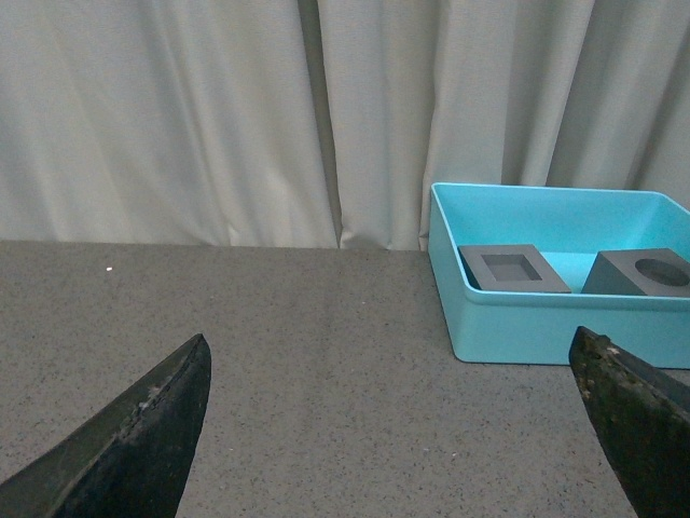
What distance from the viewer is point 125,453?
0.07 metres

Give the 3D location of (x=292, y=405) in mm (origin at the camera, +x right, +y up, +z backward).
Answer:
(-48, -131, -404)

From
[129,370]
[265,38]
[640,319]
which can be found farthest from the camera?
[265,38]

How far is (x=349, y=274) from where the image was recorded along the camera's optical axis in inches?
23.09

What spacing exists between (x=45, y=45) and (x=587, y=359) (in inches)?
24.66

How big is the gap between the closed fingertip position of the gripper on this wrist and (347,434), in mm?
305

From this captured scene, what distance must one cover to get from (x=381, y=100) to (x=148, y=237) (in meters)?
0.39

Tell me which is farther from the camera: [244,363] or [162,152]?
[162,152]

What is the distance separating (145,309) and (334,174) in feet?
0.96

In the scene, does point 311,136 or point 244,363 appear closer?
point 244,363

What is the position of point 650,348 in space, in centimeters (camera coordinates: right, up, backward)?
(30.9, -8.3, -43.0)

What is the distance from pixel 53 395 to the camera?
40.6 centimetres

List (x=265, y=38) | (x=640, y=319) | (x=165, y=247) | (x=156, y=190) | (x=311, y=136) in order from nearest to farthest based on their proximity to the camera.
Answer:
(x=640, y=319)
(x=265, y=38)
(x=311, y=136)
(x=156, y=190)
(x=165, y=247)

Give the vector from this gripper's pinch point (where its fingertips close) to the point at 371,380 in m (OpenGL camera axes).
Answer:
(0.018, -0.094, -0.330)

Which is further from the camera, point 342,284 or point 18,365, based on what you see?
point 342,284

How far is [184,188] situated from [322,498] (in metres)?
0.43

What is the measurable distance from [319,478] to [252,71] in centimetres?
44.3

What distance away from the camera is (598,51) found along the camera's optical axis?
51.8cm

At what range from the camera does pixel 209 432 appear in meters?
0.38

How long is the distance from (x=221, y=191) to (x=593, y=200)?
0.52 meters

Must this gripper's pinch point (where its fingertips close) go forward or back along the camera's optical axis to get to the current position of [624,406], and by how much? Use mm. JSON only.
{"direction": "back", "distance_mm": 19}

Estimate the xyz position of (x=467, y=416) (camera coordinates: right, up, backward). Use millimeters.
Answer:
(114, -140, -398)

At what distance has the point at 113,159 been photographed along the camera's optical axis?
56.0 cm

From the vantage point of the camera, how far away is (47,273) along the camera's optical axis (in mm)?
570

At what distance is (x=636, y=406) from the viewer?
0.08 meters

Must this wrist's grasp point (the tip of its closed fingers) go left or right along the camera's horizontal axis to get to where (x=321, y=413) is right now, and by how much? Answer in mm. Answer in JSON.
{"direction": "left", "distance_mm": 29}

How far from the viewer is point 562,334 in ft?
1.38
